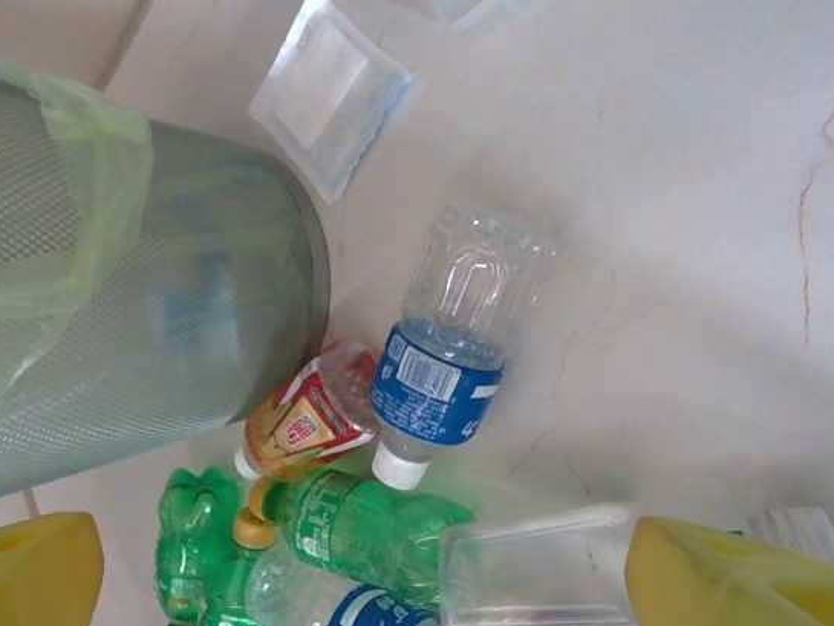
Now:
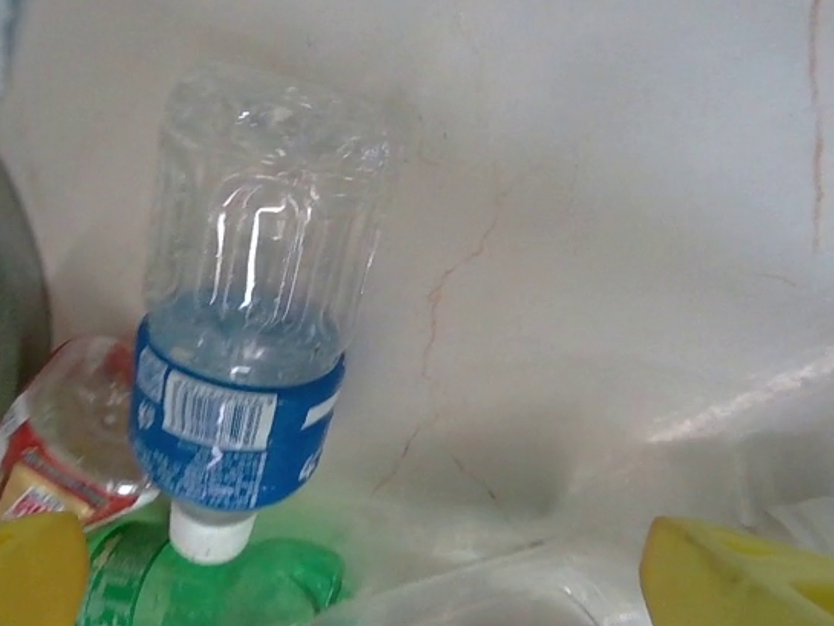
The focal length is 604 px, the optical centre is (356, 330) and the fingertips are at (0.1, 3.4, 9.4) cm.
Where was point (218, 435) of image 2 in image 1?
[425, 385]
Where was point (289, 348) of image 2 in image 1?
[474, 343]
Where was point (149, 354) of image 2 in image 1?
[397, 336]
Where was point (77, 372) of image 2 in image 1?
[342, 357]
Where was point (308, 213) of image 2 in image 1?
[498, 272]
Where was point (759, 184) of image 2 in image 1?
[771, 298]
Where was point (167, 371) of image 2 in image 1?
[406, 345]
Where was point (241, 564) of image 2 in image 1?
[409, 498]
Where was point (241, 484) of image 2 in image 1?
[429, 421]
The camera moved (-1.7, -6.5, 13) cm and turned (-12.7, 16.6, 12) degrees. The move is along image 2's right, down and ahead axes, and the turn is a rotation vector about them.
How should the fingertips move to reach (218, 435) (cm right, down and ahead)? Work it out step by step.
In image 1: (425, 385)
Lens distortion: small
Without the rotation = (425, 385) rotated by (12.7, -16.6, -12) degrees = (245, 253)
Parallax in y = 253 - 435 = -182 px
Pixels from centre = 253 - 330 = -77 px
Depth = (focal length * move down - pixels from centre * move ahead) / parallax = (604 * (-6.5) - (-77) * 13) / (-182) = (-3926 - (-1001)) / (-182) = -2925 / (-182) = 16.1 cm
Right of the camera = (x - centre x) * depth / focal length = (218 - 356) * 16.1 / 604 = -3.7 cm
Down from the camera = (y - centre y) * depth / focal length = (435 - 330) * 16.1 / 604 = 2.8 cm
From the fingertips = (right, down, depth) - fingertips = (-3.7, 2.8, 16.1) - (0.1, 3.4, 9.4) = (-3.8, -0.6, 6.7) cm
Between the fingers? no
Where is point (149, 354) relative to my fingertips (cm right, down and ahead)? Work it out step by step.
In image 1: (397, 336)
Lens distortion: small
Without the rotation = (397, 336) rotated by (12.7, -16.6, -12) degrees = (205, 209)
Parallax in y = 209 - 354 = -145 px
Pixels from centre = 209 - 330 = -121 px
Depth = (focal length * move down - pixels from centre * move ahead) / parallax = (604 * (-6.5) - (-121) * 13) / (-145) = (-3926 - (-1573)) / (-145) = -2353 / (-145) = 16.2 cm
Right of the camera = (x - centre x) * depth / focal length = (149 - 356) * 16.2 / 604 = -5.6 cm
Down from the camera = (y - centre y) * depth / focal length = (354 - 330) * 16.2 / 604 = 0.6 cm
From the fingertips = (right, down, depth) - fingertips = (-5.6, 0.6, 16.2) - (0.1, 3.4, 9.4) = (-5.7, -2.8, 6.8) cm
Between the fingers? no
